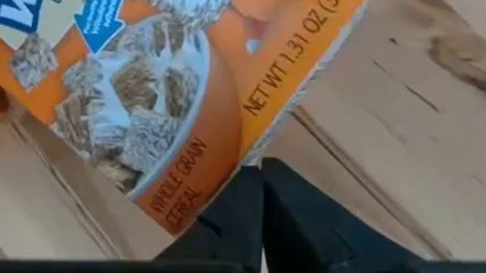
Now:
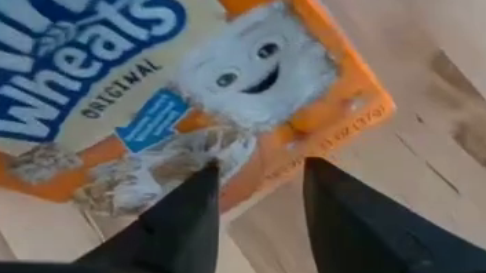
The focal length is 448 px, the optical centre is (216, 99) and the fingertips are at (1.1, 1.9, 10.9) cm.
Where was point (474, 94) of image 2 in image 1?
[444, 7]
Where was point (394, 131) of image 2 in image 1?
[370, 57]
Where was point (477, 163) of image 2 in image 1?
[453, 78]
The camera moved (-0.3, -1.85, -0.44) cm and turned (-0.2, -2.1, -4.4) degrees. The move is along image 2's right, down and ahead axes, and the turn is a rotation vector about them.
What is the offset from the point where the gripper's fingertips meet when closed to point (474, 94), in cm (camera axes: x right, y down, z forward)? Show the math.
Same point in image 1: (444, 7)
Lens distortion: small
With the camera's turn undone = (444, 7) rotated by (0.2, 2.1, 4.4) degrees = (472, 22)
Shift in y = 22 - 94 = -72 px
Pixels from centre = 22 - 99 = -77 px
Depth = (focal length * move down - pixels from centre * move ahead) / shift = (448 * (-1.85) - (-77) * (-0.44)) / (-72) = (-828.8 - 33.88) / (-72) = -862.68 / (-72) = 12.0 cm
Right of the camera = (x - centre x) * depth / focal length = (474 - 216) * 12.0 / 448 = 6.9 cm
Down from the camera = (y - centre y) * depth / focal length = (94 - 99) * 12.0 / 448 = -0.1 cm
From the fingertips = (right, down, depth) - fingertips = (6.9, -0.1, 12.0) - (1.1, 1.9, 10.9) = (5.8, -2.0, 1.1) cm
Between the fingers? no
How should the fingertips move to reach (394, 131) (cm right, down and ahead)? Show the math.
Same point in image 1: (370, 57)
Lens distortion: small
With the camera's turn undone = (370, 57) rotated by (0.2, 2.1, 4.4) degrees = (392, 68)
Shift in y = 68 - 131 = -63 px
Pixels from centre = 68 - 99 = -31 px
Depth = (focal length * move down - pixels from centre * move ahead) / shift = (448 * (-1.85) - (-31) * (-0.44)) / (-63) = (-828.8 - 13.64) / (-63) = -842.44 / (-63) = 13.4 cm
Right of the camera = (x - centre x) * depth / focal length = (394 - 216) * 13.4 / 448 = 5.3 cm
Down from the camera = (y - centre y) * depth / focal length = (131 - 99) * 13.4 / 448 = 1.0 cm
From the fingertips = (right, down, depth) - fingertips = (5.3, 1.0, 13.4) - (1.1, 1.9, 10.9) = (4.2, -0.9, 2.5) cm
Between the fingers? no
